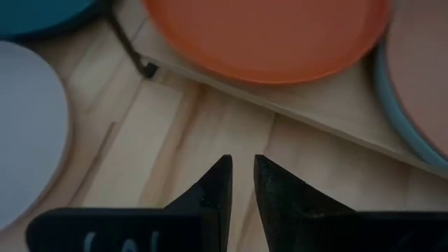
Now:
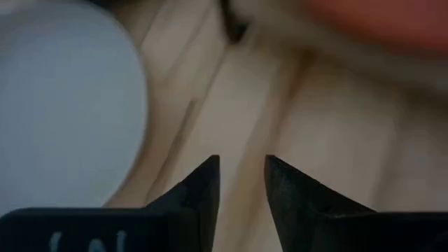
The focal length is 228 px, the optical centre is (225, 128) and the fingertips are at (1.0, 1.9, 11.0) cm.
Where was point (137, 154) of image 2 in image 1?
[57, 172]
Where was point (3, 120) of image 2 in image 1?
out of view
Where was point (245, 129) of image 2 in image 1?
[155, 144]
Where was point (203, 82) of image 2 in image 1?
[122, 108]
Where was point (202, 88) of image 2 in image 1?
[121, 113]
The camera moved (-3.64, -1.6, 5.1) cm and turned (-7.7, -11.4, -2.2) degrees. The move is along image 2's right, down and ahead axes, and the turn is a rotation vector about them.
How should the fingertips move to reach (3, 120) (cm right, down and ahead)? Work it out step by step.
Same point in image 1: out of view, so can't triangulate
Depth by eye ≈ 18.9 cm
Right of the camera ≈ -18.7 cm
Down from the camera ≈ -0.7 cm
From the fingertips = (right, down, depth) − fingertips = (-18.7, -0.7, 18.9) − (1.0, 1.9, 11.0) = (-19.7, -2.6, 7.9) cm
Between the fingers? no
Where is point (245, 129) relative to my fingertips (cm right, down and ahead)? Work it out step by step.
Same point in image 1: (155, 144)
Lens distortion: small
Corrected for the turn = (155, 144) rotated by (7.7, 11.4, 2.2) degrees = (202, 111)
Parallax in x = 202 − 245 = -43 px
Pixels from centre = 202 − 225 = -23 px
Depth = (focal length × move right − pixels from centre × move ahead) / parallax = (228 × (-3.64) − (-23) × 5.1) / (-43) = (-829.92 − (-117.3)) / (-43) = -712.62 / (-43) = 16.6 cm
Right of the camera = (x − centre x) × depth / focal length = (245 − 225) × 16.6 / 228 = 1.5 cm
Down from the camera = (y − centre y) × depth / focal length = (129 − 128) × 16.6 / 228 = 0.1 cm
From the fingertips = (right, down, depth) − fingertips = (1.5, 0.1, 16.6) − (1.0, 1.9, 11.0) = (0.5, -1.8, 5.6) cm
Between the fingers? no
